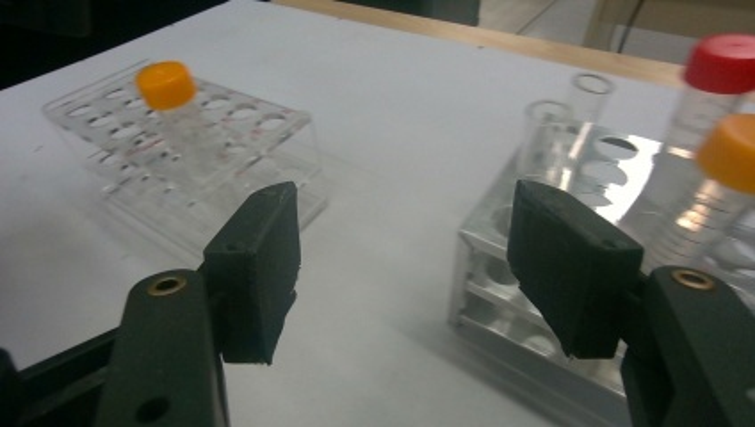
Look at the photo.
[request] Do you know how wide the orange cap @ [166, 86] is? Tell me briefly.
[reply] Roughly 0.8 inches.
